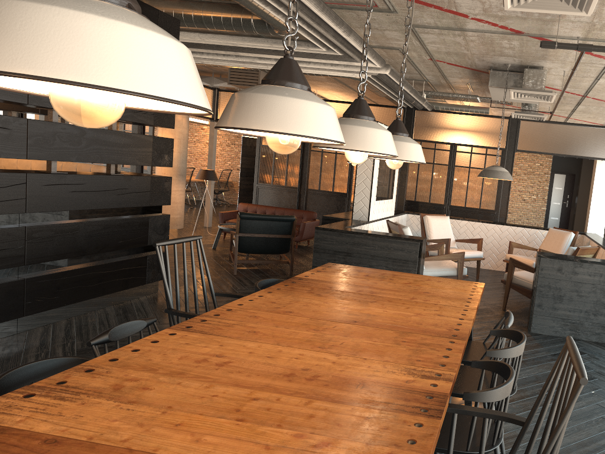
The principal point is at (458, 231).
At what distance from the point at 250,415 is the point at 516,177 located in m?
12.8

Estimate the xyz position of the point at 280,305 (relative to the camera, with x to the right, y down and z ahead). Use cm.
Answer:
(-86, 36, 239)

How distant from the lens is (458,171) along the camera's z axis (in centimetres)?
1029

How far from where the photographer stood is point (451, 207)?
408 inches

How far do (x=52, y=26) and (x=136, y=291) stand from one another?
497 cm

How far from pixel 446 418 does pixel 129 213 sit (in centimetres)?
401

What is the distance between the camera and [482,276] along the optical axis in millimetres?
7880

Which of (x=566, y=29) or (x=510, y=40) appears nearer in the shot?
(x=566, y=29)

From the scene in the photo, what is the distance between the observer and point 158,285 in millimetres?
5344

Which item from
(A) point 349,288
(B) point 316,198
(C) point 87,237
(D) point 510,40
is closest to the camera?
(A) point 349,288

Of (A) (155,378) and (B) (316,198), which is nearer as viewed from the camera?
(A) (155,378)

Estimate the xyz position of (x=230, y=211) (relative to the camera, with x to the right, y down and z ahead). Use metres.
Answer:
(-4.09, -0.36, 8.83)

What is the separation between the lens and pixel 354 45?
16.1 feet

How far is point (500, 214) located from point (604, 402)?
5.86m

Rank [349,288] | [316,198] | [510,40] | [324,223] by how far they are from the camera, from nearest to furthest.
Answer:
1. [349,288]
2. [510,40]
3. [324,223]
4. [316,198]

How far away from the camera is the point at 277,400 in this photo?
1.45m

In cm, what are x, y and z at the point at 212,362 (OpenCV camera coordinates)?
(-83, 44, 166)

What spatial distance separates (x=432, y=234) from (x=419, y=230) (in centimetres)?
112

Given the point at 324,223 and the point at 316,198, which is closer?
the point at 324,223

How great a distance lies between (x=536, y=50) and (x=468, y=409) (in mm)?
5045

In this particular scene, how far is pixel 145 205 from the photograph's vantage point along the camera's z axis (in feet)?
15.4

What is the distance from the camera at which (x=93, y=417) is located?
125 cm

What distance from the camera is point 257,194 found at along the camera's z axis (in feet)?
35.6
